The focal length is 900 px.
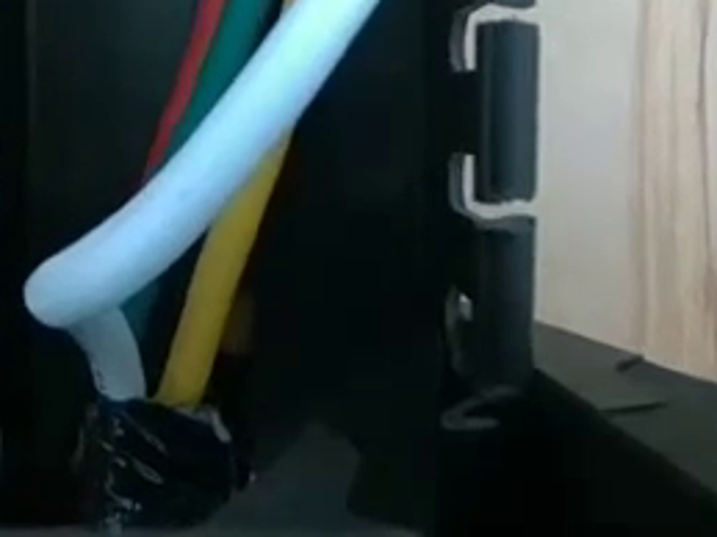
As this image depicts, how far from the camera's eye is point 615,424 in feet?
0.212

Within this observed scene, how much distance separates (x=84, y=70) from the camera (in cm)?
10.2

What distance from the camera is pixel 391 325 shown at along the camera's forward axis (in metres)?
0.103

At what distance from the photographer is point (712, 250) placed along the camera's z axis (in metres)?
0.108

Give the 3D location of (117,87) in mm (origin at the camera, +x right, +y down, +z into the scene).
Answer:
(-28, -21, 102)

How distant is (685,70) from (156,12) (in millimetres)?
63

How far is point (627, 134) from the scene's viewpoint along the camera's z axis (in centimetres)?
10.6

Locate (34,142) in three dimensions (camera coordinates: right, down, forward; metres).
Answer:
(-0.037, -0.015, 0.102)

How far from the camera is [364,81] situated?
0.101 meters

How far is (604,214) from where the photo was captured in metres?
0.108

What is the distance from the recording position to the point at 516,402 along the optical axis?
0.261 feet

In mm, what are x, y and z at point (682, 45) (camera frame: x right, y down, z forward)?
(38, -26, 104)

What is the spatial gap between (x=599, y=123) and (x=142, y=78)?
0.178ft

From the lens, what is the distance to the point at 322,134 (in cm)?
10.2
